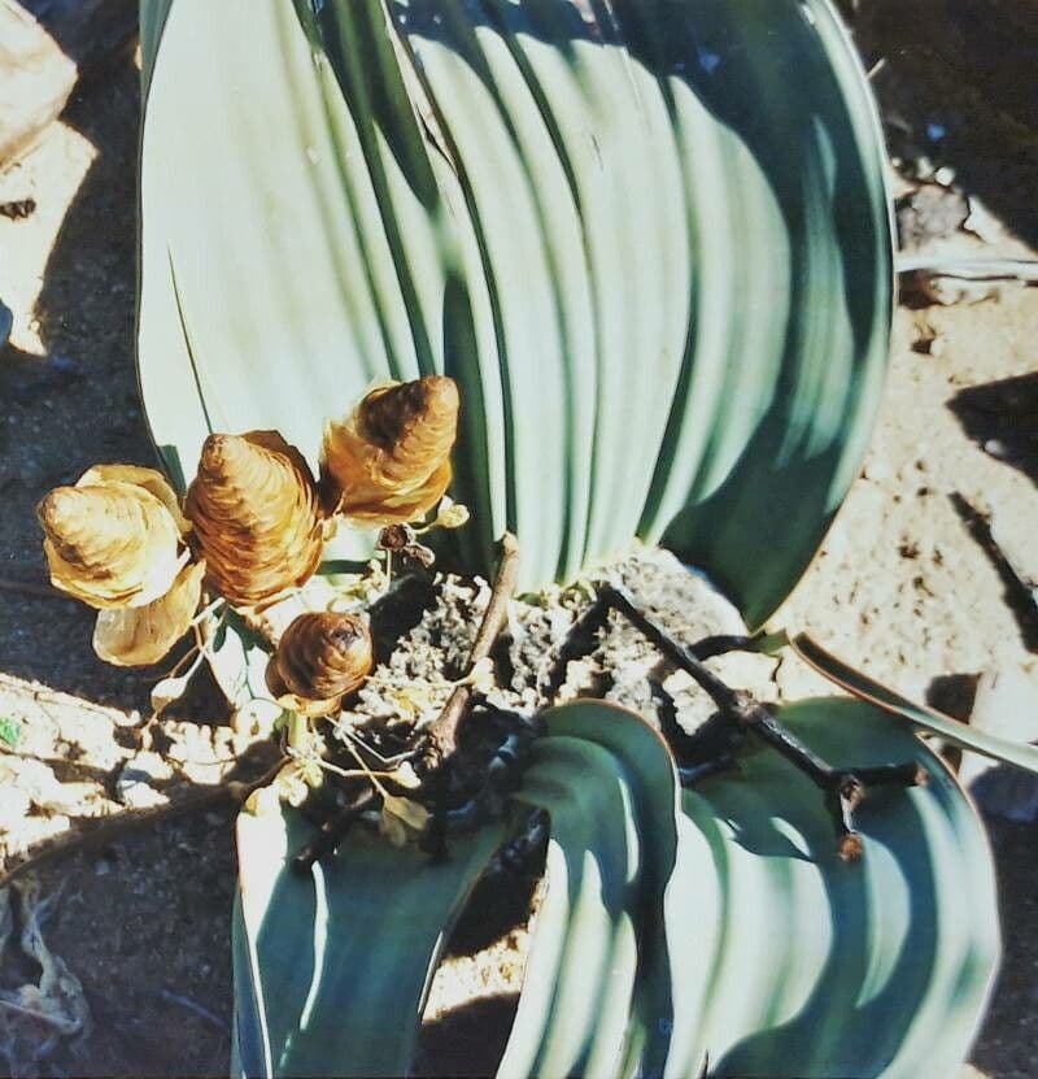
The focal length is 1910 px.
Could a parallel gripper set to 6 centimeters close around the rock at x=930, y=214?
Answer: yes
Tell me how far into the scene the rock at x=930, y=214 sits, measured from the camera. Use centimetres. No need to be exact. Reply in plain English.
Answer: Depth: 77 centimeters.
